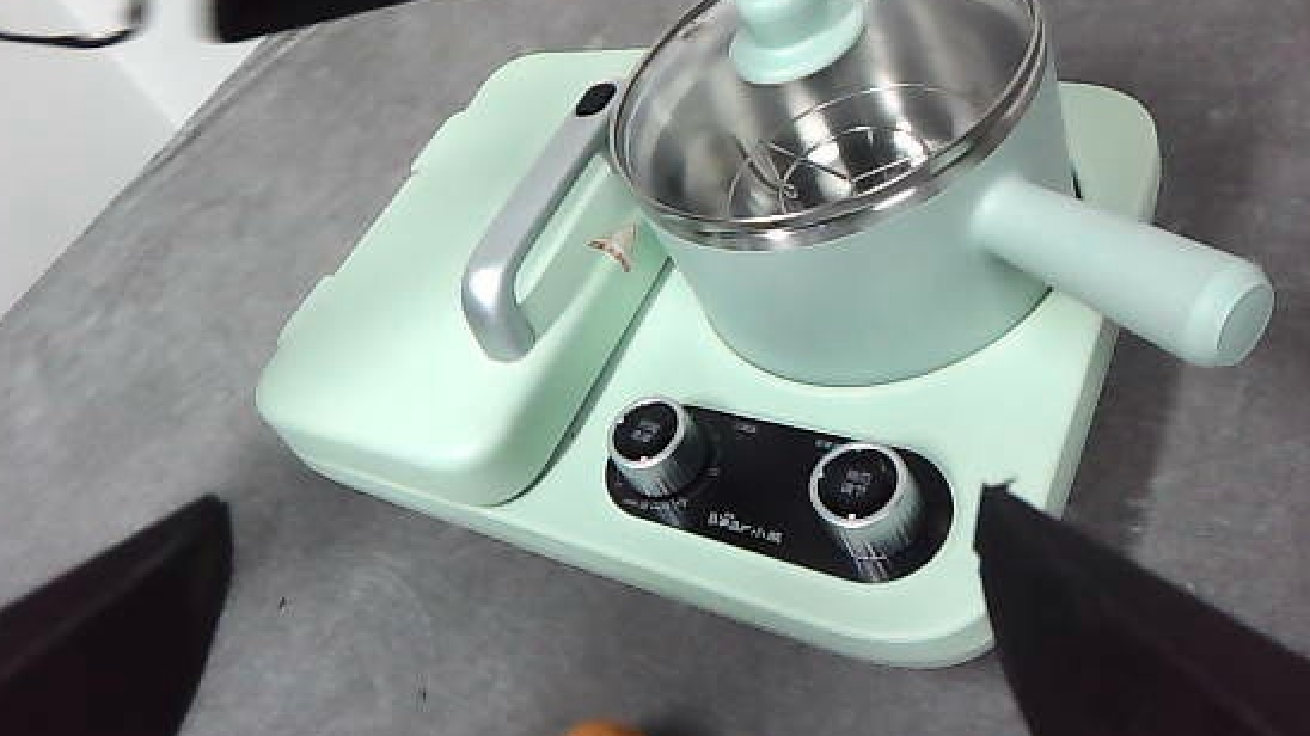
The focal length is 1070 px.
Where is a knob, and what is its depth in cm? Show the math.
Pixel: (656, 438)
Opposite edges: (628, 406), (682, 488)
Span in the image = sqrt((682 - 628)^2 + (488 - 406)^2) = 98 px
Physical span ≈ 3.7 cm
Depth = focal length * physical span / span in the image = 1070 * 3.7 / 98 = 40.4 cm
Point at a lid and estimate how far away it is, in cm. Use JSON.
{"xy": [770, 135], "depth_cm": 40.5}
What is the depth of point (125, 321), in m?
0.786
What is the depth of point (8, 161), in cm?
146.9
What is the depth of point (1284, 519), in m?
0.358
